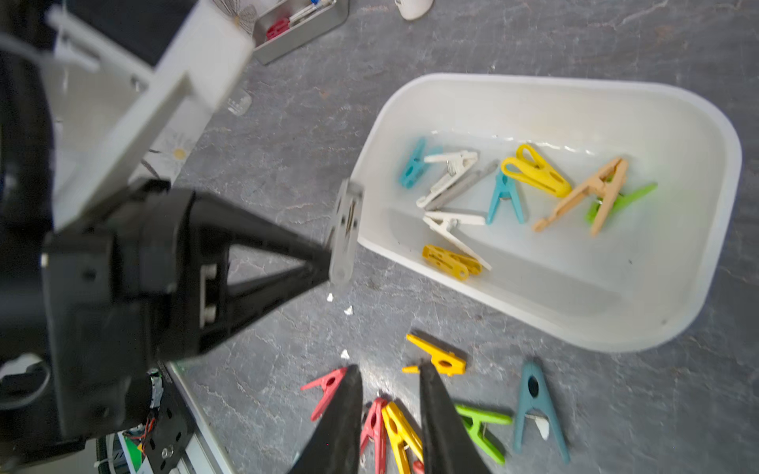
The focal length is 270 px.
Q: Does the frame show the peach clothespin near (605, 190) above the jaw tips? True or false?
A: true
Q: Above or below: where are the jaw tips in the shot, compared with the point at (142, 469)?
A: above
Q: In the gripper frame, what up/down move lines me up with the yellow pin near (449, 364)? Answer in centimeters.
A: down by 11.0 cm
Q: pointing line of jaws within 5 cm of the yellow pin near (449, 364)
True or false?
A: false
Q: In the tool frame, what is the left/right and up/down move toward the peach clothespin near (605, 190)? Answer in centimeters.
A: right by 16.4 cm and up by 2.3 cm
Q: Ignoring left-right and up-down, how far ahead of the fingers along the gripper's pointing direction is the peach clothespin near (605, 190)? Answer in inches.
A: 5.1 in
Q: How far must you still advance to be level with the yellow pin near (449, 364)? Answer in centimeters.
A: 9.5 cm
